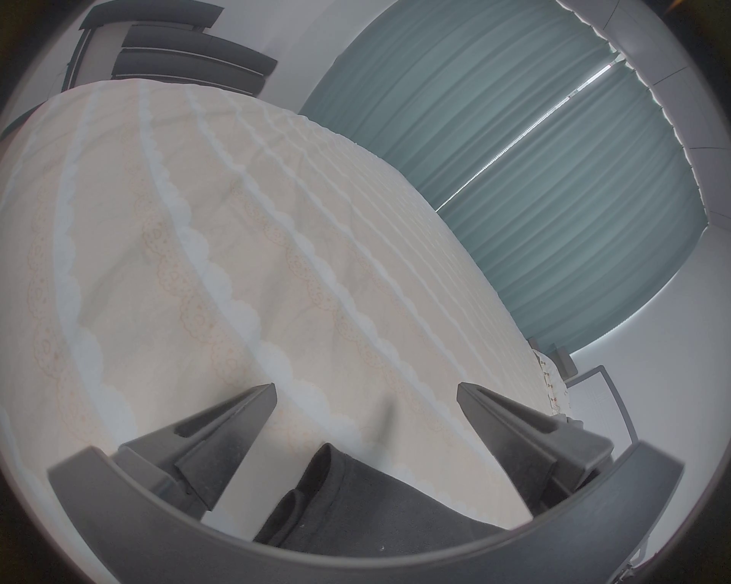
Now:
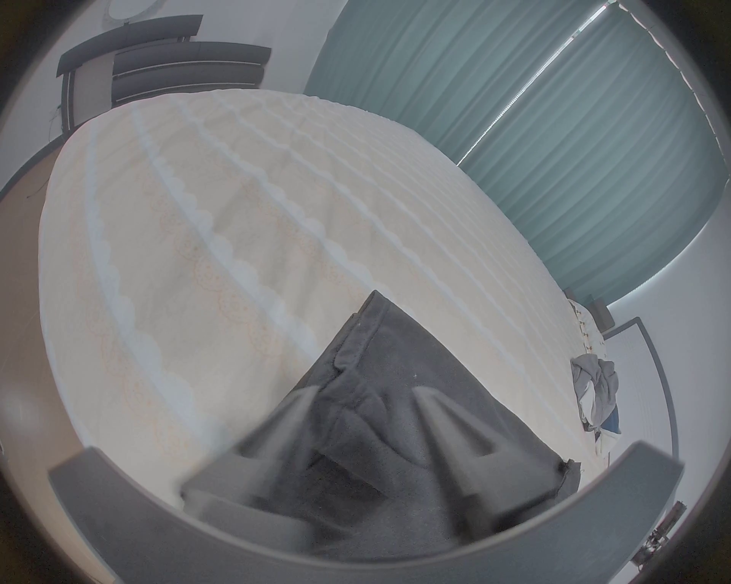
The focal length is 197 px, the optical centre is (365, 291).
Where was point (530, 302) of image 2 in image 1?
[508, 371]
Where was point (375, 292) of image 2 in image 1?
[330, 448]
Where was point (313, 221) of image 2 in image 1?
[244, 305]
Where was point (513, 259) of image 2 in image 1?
[491, 320]
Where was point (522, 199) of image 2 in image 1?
[496, 249]
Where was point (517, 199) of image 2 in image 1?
[492, 249]
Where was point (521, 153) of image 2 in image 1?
[500, 205]
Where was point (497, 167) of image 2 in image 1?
[475, 217]
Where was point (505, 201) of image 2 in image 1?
[479, 250]
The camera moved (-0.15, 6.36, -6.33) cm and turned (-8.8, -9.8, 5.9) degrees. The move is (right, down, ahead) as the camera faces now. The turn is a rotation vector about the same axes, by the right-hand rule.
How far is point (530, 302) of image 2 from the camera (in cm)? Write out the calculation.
Same point in image 1: (508, 371)
Lens distortion: too large to triangulate
Estimated depth ≈ 38.6 cm
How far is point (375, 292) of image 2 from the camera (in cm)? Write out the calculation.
Same point in image 1: (330, 448)
Lens distortion: too large to triangulate
Estimated depth ≈ 15.5 cm
